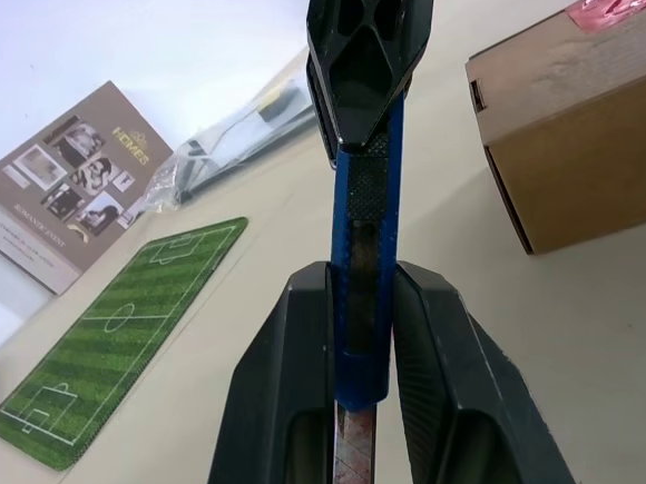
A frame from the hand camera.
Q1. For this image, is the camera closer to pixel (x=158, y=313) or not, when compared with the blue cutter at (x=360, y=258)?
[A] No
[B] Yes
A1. A

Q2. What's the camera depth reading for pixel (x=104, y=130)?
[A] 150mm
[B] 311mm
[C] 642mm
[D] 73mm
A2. C

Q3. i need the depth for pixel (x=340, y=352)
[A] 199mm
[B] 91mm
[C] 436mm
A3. B

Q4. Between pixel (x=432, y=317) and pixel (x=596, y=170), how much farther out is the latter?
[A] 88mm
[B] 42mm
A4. A

